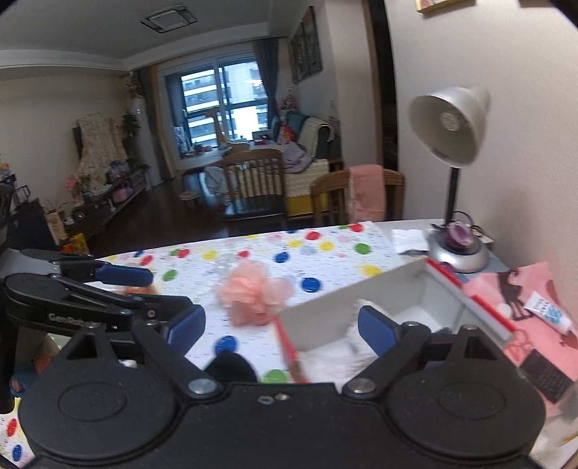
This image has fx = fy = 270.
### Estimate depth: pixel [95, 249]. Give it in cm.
254.6 cm

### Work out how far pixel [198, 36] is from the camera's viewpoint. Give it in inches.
124.6 in

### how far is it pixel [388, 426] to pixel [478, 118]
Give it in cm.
42.0 cm

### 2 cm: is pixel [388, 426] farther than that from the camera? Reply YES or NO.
YES

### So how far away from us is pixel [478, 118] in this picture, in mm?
285 mm

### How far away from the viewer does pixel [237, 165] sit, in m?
1.887 m

